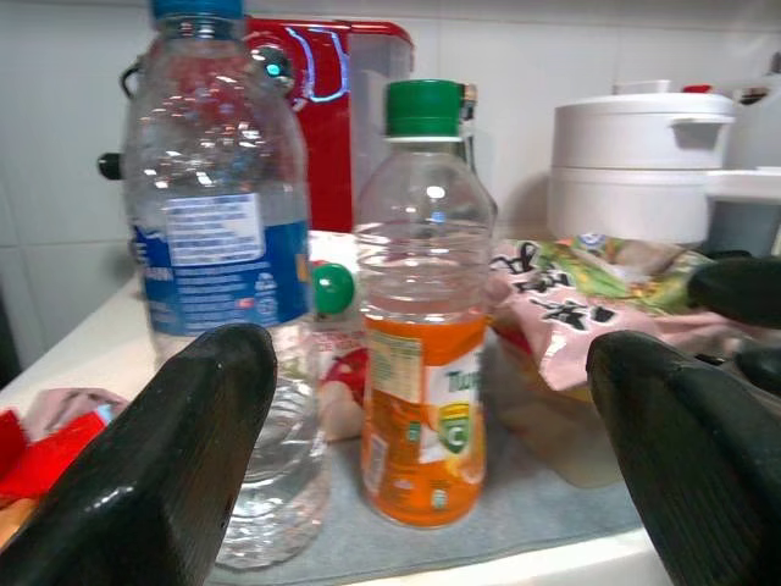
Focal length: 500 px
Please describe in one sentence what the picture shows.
Two dark gripper fingers extend towards plastic bottles standing on a grey mat, with colourful packages, a red appliance and a white lidded container near a tiled wall.
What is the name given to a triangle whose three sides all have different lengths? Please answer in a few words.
A scalene triangle
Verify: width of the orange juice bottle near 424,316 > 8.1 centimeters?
no
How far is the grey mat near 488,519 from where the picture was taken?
22.3 centimeters
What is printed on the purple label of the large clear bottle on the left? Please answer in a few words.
The label is blue, not purple.
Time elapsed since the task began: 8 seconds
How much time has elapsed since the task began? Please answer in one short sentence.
The elapsed time is 8 seconds.
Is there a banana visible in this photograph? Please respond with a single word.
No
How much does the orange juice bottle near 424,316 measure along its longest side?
18.0 centimeters
